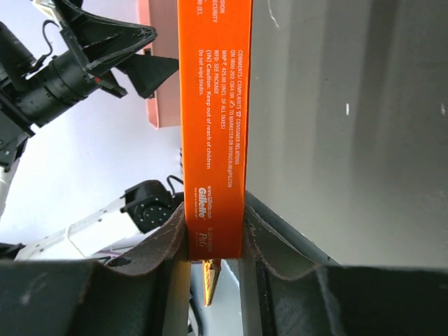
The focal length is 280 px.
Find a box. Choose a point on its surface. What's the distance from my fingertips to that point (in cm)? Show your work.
Where the fingertips would meet: pixel (217, 207), depth ~ 14.9 cm
Box: pixel (215, 27), depth ~ 8.7 cm
Ahead = object depth - fingertip depth = 8.7 - 14.9 = -6.2 cm
Right of the fingertips ~ 0.1 cm
Down from the fingertips ~ -6.6 cm
Total distance = sqrt(ahead**2 + right**2 + down**2) = sqrt((-6.2)**2 + 0.1**2 + (-6.6)**2) = 9.1 cm
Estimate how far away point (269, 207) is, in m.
0.314
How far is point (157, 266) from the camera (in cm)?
6.7
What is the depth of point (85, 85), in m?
0.351
